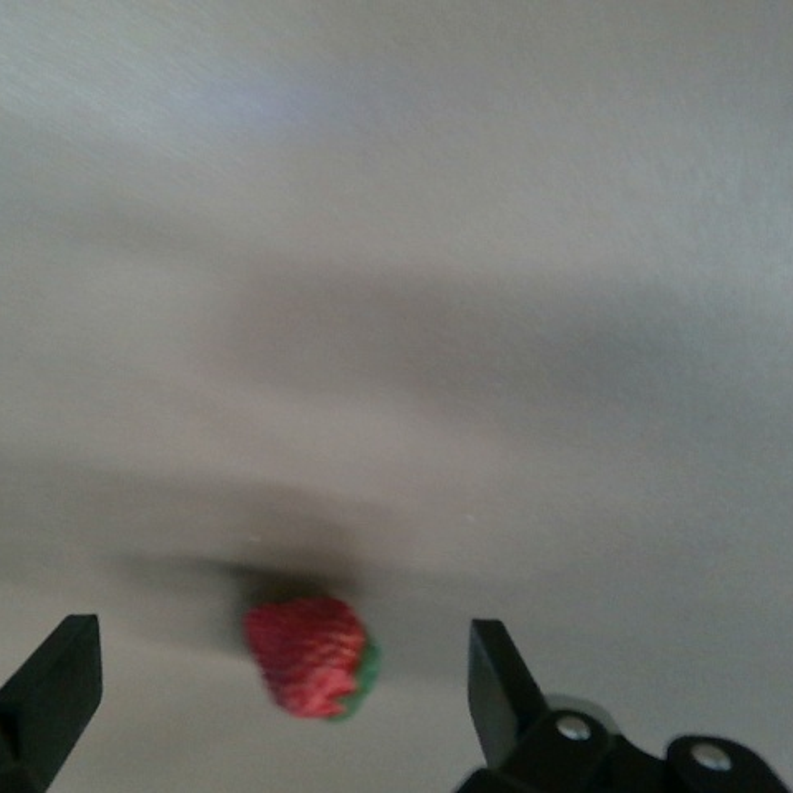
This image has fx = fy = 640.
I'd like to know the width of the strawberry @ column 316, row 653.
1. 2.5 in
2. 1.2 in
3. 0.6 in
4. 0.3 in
2
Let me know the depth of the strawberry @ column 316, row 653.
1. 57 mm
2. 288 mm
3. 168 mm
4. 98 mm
3
